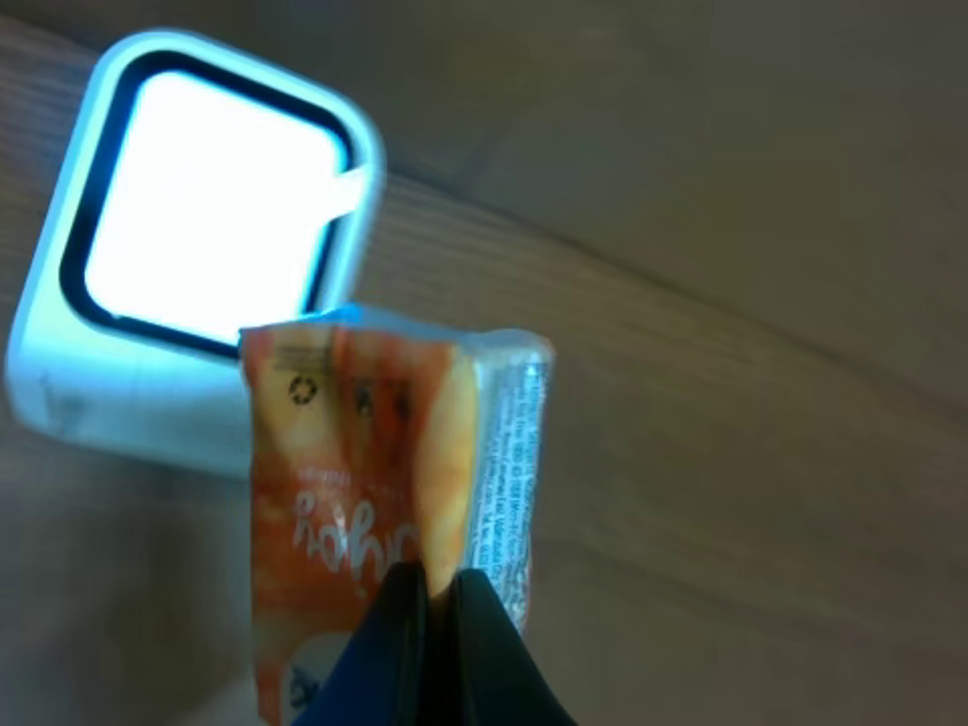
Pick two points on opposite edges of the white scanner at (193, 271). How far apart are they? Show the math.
Physical span ≈ 13.8 cm
Opposite edges: (136, 454), (259, 61)
Span in the image = √((259 − 136)² + (454 − 61)²) = 412 px
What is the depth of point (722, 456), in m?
0.352
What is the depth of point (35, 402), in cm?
20.3
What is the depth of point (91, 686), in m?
0.212
